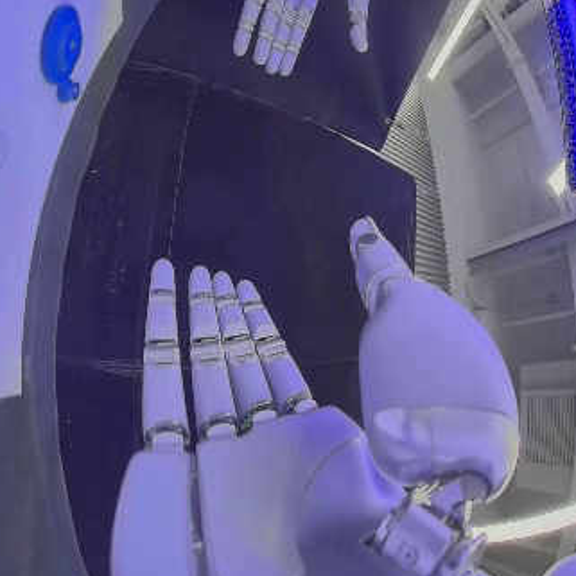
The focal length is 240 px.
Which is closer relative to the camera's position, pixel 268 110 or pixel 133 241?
pixel 133 241

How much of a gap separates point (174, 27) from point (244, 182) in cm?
50.8

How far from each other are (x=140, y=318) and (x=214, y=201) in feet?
1.232

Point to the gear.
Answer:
[61, 45]

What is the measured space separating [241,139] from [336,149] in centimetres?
43.5

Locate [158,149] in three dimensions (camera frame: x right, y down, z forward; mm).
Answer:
(-434, -351, 688)

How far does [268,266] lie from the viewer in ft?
2.710

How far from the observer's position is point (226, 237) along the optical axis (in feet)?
2.571

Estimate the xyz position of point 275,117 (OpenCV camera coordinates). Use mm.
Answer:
(-63, -545, 877)

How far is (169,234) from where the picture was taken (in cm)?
70.9

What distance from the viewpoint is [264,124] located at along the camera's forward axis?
856mm

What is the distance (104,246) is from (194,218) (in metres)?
0.291

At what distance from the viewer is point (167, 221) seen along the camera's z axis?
706 mm

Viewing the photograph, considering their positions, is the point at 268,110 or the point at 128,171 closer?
the point at 128,171

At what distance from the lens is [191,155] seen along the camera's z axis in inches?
29.02

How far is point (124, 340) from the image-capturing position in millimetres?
639

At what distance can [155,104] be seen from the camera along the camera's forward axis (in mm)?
674

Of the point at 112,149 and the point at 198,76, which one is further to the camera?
the point at 198,76
